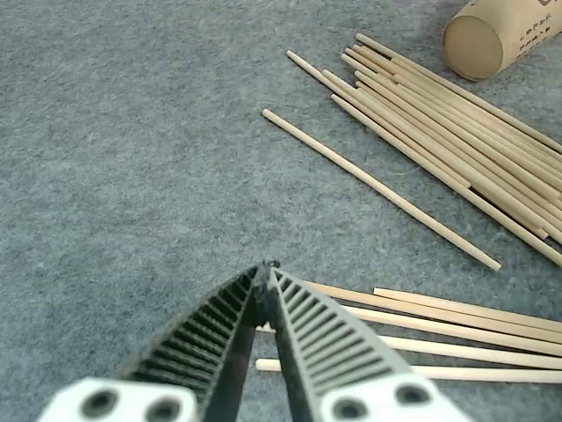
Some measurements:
The range from the camera to the paper cup @ <499, 35> is 275 millimetres.
Seen from the camera, of the spot at <261, 79> and the spot at <437, 223> the further one is the spot at <261, 79>.
Going straight from the spot at <218, 32> to the paper cup @ <499, 35> covers 243 millimetres.
Of the spot at <63, 45> and the spot at <66, 348>, the camera is farther from the spot at <63, 45>.
Between the spot at <521, 249> and the spot at <218, 32>, the one that comes first in depth is the spot at <521, 249>.
Relative to the camera, the spot at <494, 235> sits at a depth of 239 millimetres.
Straight-line distance, the spot at <63, 45> to the spot at <494, 235>: 414 millimetres.
